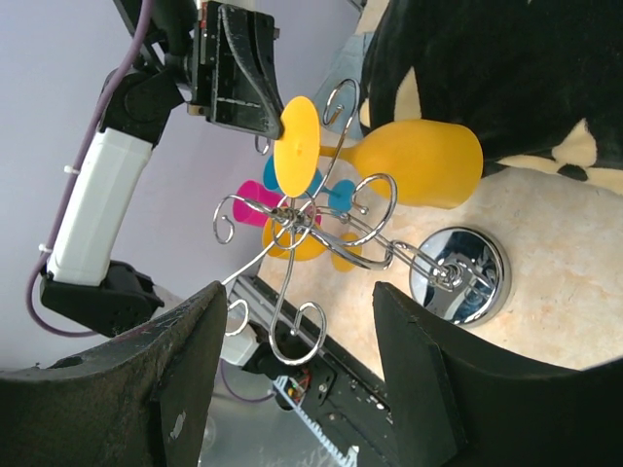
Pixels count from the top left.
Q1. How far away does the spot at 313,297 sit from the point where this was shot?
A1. Roughly 75.8 cm from the viewpoint.

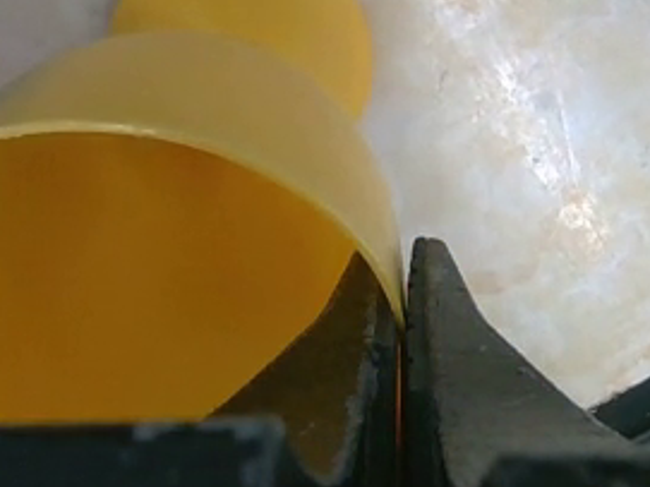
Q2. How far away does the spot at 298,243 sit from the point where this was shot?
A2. Roughly 18.0 cm from the viewpoint.

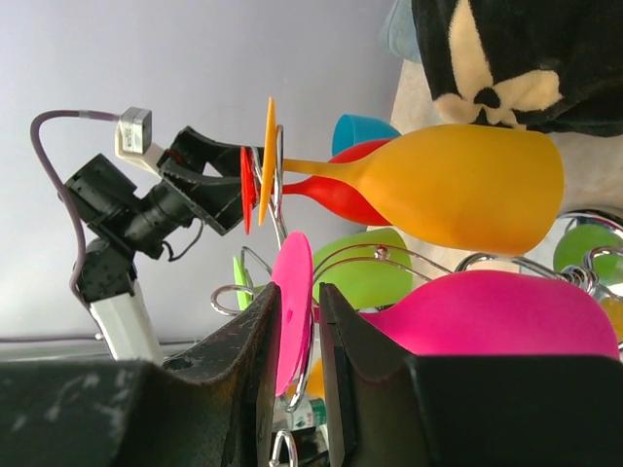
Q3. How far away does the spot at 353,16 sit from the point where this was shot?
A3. Roughly 69.1 cm from the viewpoint.

